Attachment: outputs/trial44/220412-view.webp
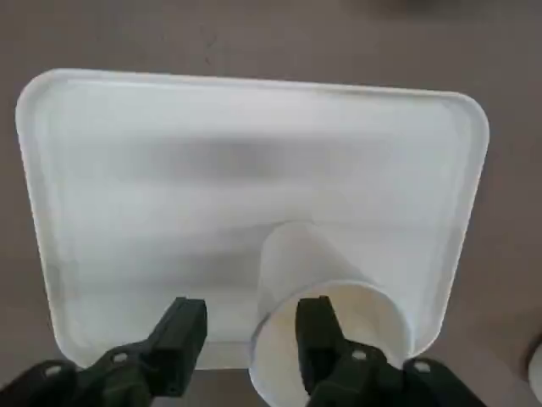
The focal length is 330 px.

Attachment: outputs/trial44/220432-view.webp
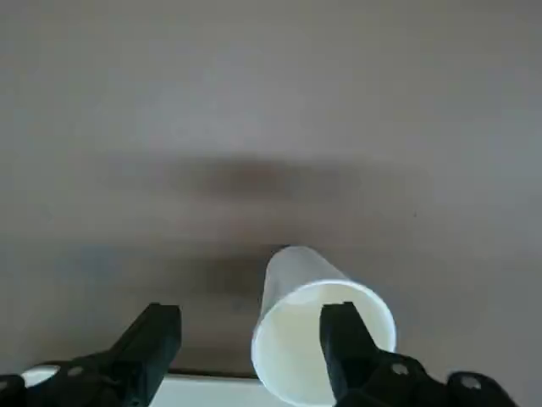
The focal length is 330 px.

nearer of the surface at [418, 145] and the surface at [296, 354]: The surface at [296, 354]
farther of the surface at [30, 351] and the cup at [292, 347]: The surface at [30, 351]
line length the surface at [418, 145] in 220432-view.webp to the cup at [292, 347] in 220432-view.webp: 191mm
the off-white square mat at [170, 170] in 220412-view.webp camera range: 218mm
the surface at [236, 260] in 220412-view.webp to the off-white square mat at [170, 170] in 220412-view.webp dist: 80mm
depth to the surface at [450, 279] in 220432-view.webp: 296mm
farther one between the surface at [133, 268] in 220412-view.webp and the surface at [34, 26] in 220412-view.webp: The surface at [133, 268] in 220412-view.webp
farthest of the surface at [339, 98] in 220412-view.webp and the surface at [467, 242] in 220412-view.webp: The surface at [467, 242] in 220412-view.webp
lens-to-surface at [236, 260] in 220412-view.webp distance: 242mm
